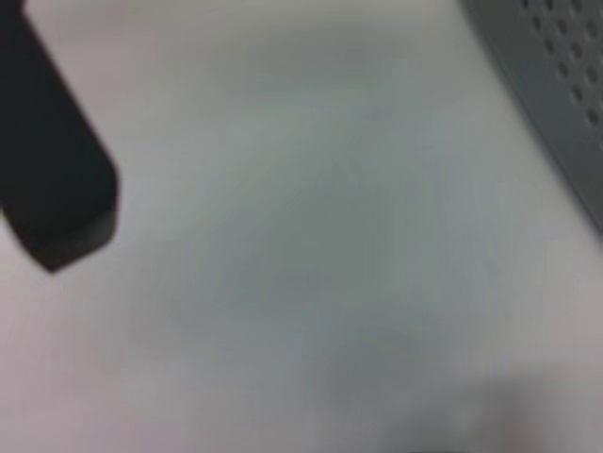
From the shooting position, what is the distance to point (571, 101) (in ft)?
0.652

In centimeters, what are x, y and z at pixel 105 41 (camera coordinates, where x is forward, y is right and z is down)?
(24.1, -8.4, -7.8)

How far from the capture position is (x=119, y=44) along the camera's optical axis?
24.0cm

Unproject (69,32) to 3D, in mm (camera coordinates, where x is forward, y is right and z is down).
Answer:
(241, -100, -82)

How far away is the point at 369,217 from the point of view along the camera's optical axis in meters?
0.218

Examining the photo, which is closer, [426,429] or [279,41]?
[426,429]

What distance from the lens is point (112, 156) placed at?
0.730ft

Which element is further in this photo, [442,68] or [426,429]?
[442,68]

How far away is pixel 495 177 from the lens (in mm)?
226

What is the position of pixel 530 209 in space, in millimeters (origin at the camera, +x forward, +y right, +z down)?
(222, 86, -8)

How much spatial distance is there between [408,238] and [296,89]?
0.255 ft

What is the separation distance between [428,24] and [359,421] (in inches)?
6.61

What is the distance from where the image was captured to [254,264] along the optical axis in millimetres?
210

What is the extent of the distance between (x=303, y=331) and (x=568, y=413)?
0.094m

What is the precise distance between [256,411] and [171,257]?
2.47 inches

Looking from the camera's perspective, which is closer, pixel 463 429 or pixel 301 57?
pixel 463 429

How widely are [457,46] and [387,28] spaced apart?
31 millimetres

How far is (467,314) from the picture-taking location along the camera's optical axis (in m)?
0.207

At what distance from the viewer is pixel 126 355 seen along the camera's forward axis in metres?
0.197

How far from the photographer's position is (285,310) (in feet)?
0.671

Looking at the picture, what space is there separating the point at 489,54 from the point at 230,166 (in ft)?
0.386
